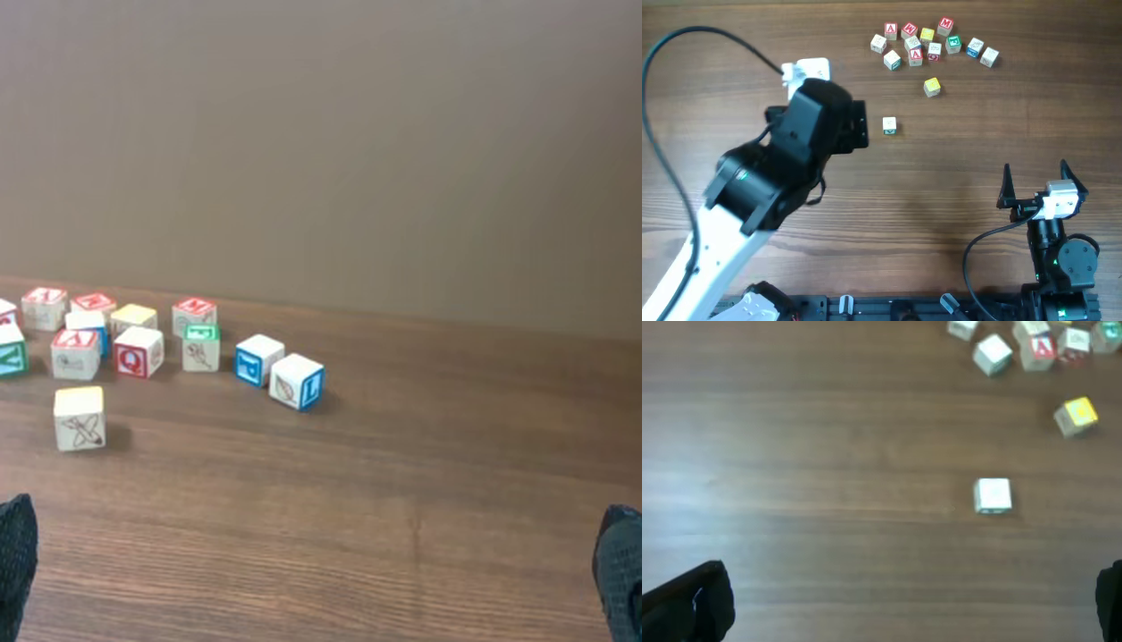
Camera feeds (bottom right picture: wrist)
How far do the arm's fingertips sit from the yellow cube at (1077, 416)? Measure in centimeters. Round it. About 39 cm straight-line.
